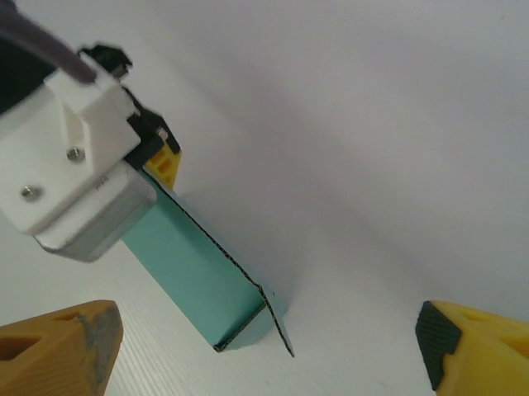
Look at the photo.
To center on the box located at column 194, row 264, the arm must translate left.
Only counting the approach direction, the box located at column 194, row 264 is forward of the fingertip plane by 8.2 centimetres.
